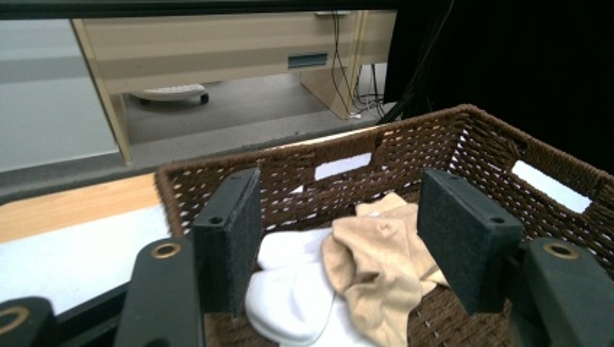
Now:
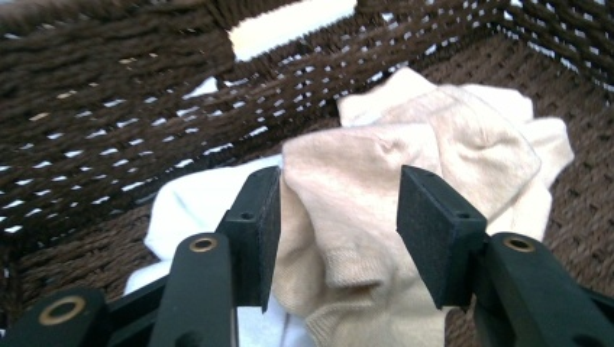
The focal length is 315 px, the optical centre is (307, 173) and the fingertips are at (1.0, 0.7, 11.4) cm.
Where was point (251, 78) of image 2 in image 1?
[318, 188]
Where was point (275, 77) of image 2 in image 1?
[329, 189]
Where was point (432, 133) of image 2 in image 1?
[403, 224]
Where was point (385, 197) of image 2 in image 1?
[380, 251]
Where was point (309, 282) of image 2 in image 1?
[346, 278]
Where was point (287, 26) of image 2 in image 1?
[339, 168]
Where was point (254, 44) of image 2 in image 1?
[323, 173]
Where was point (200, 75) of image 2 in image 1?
[298, 184]
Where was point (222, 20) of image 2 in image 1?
[315, 163]
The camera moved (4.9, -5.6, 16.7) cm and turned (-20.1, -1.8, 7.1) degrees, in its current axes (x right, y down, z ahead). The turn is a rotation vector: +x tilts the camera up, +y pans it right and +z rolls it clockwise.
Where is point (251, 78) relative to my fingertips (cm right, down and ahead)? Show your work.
Same point in image 1: (318, 188)
Lens distortion: small
With the camera's turn undone = (318, 188) rotated by (20.1, 1.8, -7.1) degrees = (323, 72)
Parallax in x = 323 - 251 = 72 px
Pixels from centre = 323 - 307 = 16 px
Depth = (focal length * move right - pixels from centre * move ahead) / parallax = (315 * 4.9 - 16 * 16.7) / 72 = (1543.5 - 267.2) / 72 = 1276.3 / 72 = 17.7 cm
Right of the camera = (x - centre x) * depth / focal length = (251 - 307) * 17.7 / 315 = -3.1 cm
Down from the camera = (y - centre y) * depth / focal length = (78 - 173) * 17.7 / 315 = -5.3 cm
Offset = (right, down, depth) - fingertips = (-3.1, -5.3, 17.7) - (1.0, 0.7, 11.4) = (-4.1, -6.0, 6.3) cm
Between the fingers? no
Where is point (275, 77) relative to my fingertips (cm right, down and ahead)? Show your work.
Same point in image 1: (329, 189)
Lens distortion: small
With the camera's turn undone = (329, 189) rotated by (20.1, 1.8, -7.1) degrees = (335, 72)
Parallax in x = 335 - 275 = 60 px
Pixels from centre = 335 - 307 = 28 px
Depth = (focal length * move right - pixels from centre * move ahead) / parallax = (315 * 4.9 - 28 * 16.7) / 60 = (1543.5 - 467.6) / 60 = 1075.9 / 60 = 17.9 cm
Right of the camera = (x - centre x) * depth / focal length = (275 - 307) * 17.9 / 315 = -1.8 cm
Down from the camera = (y - centre y) * depth / focal length = (77 - 173) * 17.9 / 315 = -5.5 cm
Offset = (right, down, depth) - fingertips = (-1.8, -5.5, 17.9) - (1.0, 0.7, 11.4) = (-2.8, -6.2, 6.5) cm
Between the fingers? no
